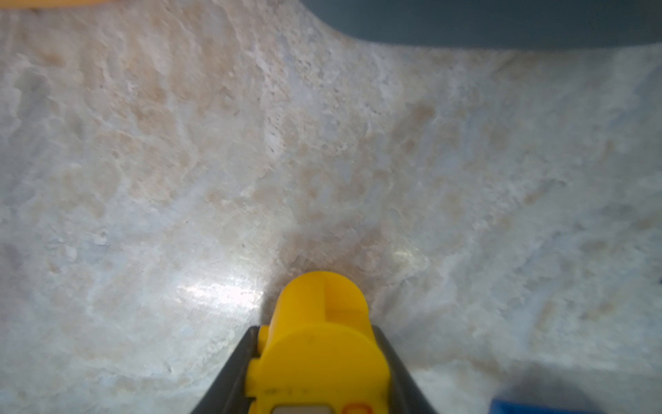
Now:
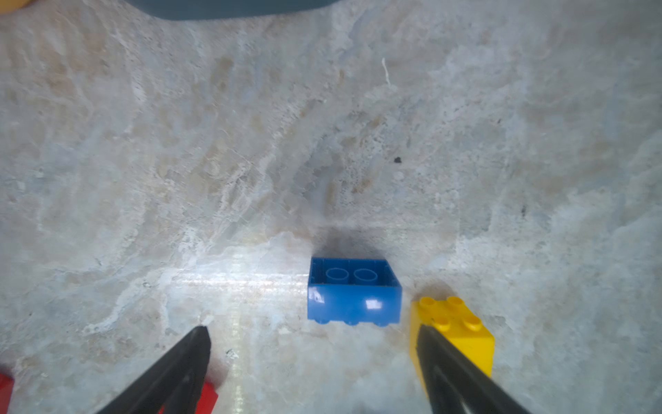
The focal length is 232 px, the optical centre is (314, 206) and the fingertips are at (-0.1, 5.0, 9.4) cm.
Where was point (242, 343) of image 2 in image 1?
out of view
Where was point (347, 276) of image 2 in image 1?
out of view
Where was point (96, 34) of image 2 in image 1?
[221, 48]
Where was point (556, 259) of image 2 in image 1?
out of view
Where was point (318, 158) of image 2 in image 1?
[539, 264]
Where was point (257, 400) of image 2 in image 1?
out of view
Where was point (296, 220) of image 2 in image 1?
[481, 347]
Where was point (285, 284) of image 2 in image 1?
out of view
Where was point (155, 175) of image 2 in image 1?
[276, 260]
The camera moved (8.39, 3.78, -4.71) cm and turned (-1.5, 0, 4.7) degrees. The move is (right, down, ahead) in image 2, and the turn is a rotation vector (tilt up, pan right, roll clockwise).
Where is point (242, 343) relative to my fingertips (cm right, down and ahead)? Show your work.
Match in image 1: out of view, so can't triangulate
Estimated depth ~ 16.4 cm
Right of the camera ~ -5.0 cm
Down from the camera ~ 9.0 cm
Offset = (right, down, depth) - fingertips = (-5.0, 9.0, 16.4) - (-0.1, 5.0, 9.4) = (-4.9, 4.0, 7.0) cm
If I closed now, would that point be between the fingertips? no
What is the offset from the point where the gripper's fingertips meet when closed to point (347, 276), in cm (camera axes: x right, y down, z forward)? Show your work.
Match in image 1: out of view, so can't triangulate
Estimated depth ~ 12.8 cm
Right of the camera ~ 1.8 cm
Down from the camera ~ 3.6 cm
Offset = (right, down, depth) - fingertips = (1.8, 3.6, 12.8) - (-0.1, 5.0, 9.4) = (1.9, -1.4, 3.4) cm
If I closed now, would that point be between the fingertips? no
